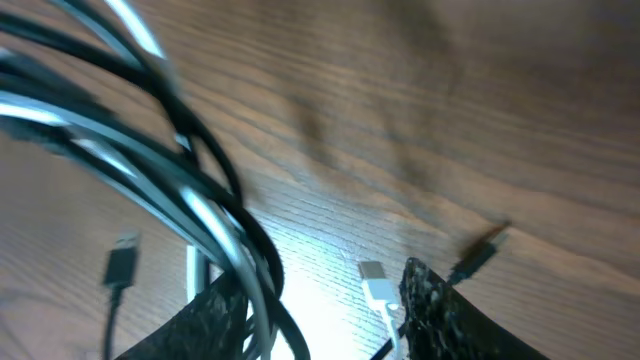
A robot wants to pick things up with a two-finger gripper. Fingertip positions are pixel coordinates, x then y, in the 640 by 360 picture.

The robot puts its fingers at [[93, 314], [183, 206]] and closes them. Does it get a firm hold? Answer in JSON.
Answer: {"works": true}

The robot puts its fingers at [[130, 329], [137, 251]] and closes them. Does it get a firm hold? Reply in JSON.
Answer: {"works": false, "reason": "slips"}

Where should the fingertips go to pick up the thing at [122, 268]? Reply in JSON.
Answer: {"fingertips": [[123, 209], [181, 313]]}

